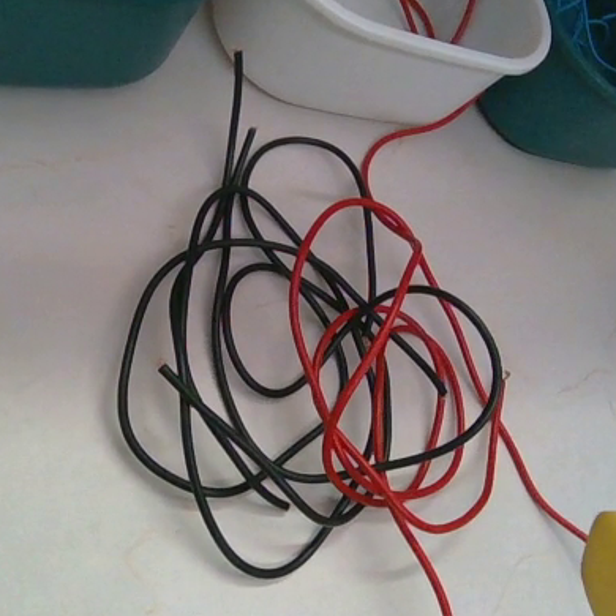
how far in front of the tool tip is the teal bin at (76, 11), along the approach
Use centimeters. Approximately 14.1 cm.
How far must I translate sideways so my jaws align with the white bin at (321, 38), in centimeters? Right by 2.0 cm.
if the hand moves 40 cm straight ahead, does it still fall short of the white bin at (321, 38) No.
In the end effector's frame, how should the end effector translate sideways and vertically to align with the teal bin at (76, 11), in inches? Left by 2.3 in, up by 2.9 in.
